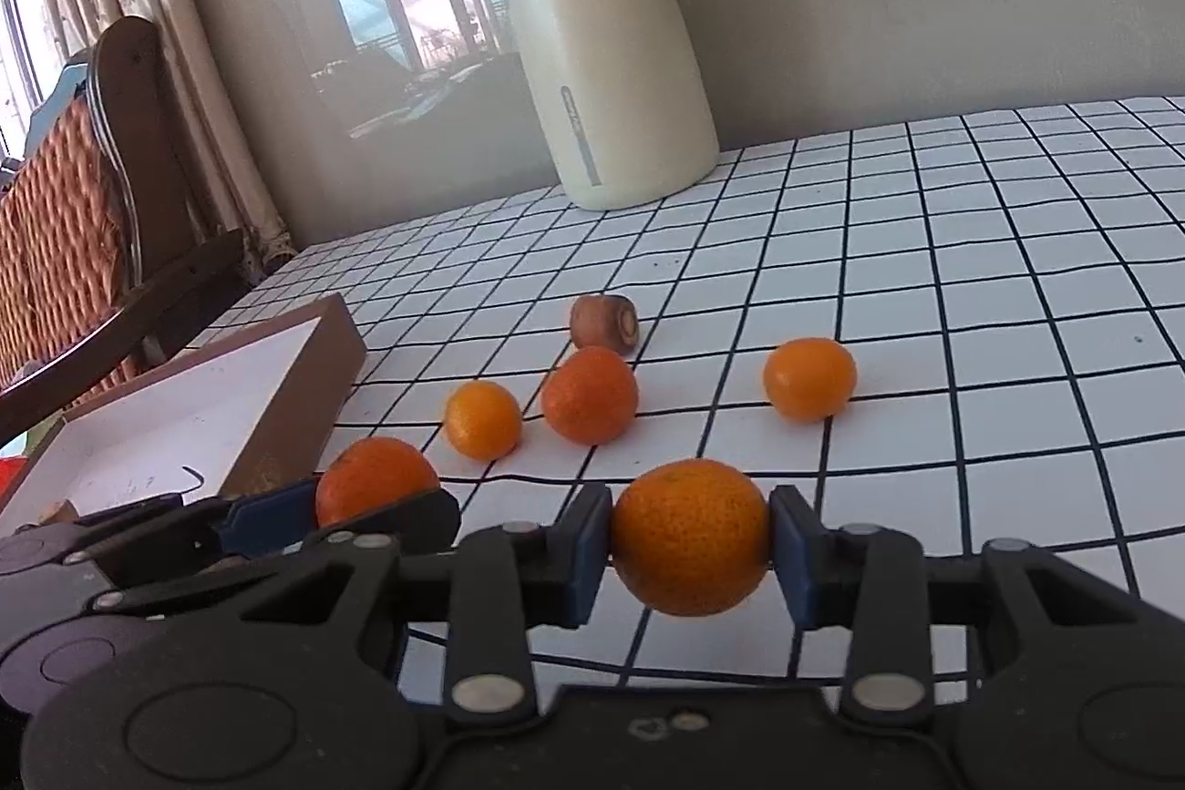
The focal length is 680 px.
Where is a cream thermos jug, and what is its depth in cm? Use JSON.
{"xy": [608, 59], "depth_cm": 45.5}
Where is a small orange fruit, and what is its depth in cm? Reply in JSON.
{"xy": [810, 375], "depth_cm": 23.6}
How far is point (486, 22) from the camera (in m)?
0.591
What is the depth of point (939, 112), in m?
0.538
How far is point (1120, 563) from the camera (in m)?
0.154
